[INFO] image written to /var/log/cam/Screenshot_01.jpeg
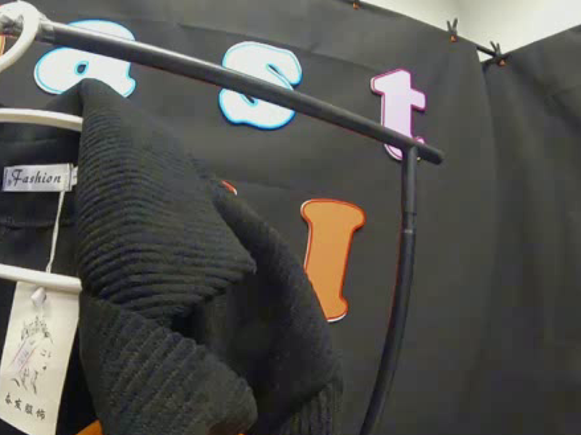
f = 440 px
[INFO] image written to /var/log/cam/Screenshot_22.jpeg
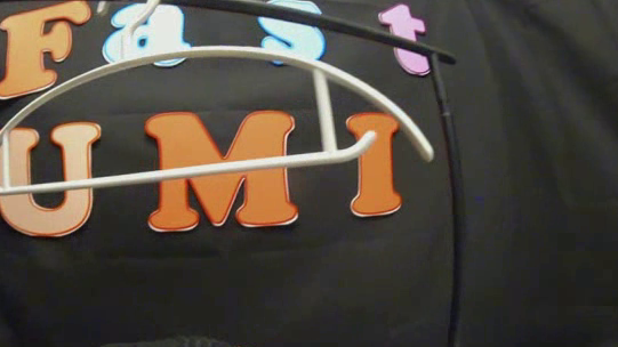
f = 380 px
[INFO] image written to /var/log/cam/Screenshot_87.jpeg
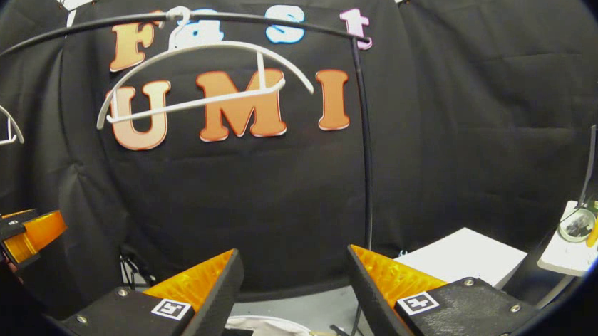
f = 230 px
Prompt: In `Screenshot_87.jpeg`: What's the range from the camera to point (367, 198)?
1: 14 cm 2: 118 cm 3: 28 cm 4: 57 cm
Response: 4

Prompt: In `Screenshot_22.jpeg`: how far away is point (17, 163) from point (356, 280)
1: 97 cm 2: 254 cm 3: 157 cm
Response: 1

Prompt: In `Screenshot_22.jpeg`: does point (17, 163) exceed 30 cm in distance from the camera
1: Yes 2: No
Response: 1

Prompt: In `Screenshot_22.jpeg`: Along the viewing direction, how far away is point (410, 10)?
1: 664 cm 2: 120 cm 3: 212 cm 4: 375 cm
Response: 2

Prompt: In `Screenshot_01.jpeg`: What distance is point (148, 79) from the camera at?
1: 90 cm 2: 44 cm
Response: 1

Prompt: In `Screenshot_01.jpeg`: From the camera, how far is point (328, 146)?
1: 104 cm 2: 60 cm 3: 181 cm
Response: 1

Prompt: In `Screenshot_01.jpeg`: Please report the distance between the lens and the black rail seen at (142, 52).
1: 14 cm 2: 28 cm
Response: 2

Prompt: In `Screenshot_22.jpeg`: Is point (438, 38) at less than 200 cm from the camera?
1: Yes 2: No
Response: 1

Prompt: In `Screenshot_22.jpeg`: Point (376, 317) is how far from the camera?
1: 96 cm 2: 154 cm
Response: 1

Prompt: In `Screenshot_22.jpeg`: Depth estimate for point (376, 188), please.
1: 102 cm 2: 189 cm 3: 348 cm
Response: 1

